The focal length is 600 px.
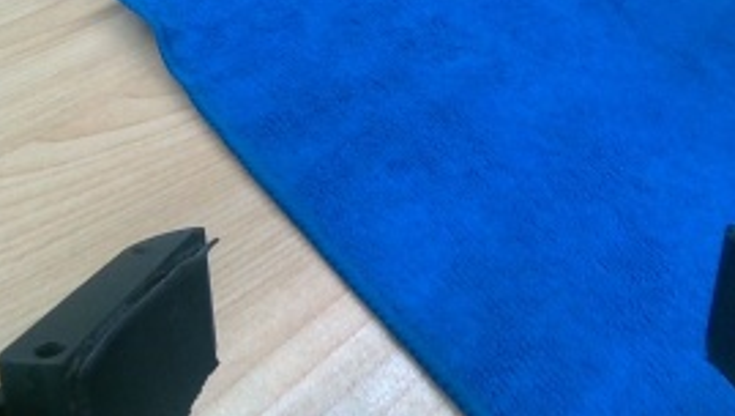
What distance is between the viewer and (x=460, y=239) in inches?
6.69

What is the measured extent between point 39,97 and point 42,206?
45mm

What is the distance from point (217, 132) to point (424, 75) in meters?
0.072

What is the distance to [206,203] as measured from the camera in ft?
0.582

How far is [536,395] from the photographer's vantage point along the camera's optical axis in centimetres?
14.5

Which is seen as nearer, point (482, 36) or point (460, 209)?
point (460, 209)

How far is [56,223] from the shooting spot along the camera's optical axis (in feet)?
0.568

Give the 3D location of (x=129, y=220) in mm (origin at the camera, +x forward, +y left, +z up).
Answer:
(174, 68, -4)

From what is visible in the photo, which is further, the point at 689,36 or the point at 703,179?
the point at 689,36

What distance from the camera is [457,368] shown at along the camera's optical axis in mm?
149

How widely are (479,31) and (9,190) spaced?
16.3 cm

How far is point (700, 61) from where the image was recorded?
212 millimetres

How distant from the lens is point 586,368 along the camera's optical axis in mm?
149

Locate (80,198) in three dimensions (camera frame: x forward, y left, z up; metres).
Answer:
(0.178, 0.084, 0.003)

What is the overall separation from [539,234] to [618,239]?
23 millimetres

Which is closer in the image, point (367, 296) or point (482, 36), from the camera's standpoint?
point (367, 296)

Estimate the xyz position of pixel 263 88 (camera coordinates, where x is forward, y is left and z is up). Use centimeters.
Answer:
(20.1, 3.4, 4.0)

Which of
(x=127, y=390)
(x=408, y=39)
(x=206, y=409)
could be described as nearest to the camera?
(x=127, y=390)

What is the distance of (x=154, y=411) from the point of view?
0.079 m

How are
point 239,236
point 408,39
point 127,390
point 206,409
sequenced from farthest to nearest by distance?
point 408,39 → point 239,236 → point 206,409 → point 127,390

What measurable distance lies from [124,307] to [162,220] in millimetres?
105

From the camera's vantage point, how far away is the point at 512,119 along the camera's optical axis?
0.195 metres

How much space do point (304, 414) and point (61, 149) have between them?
0.373 ft
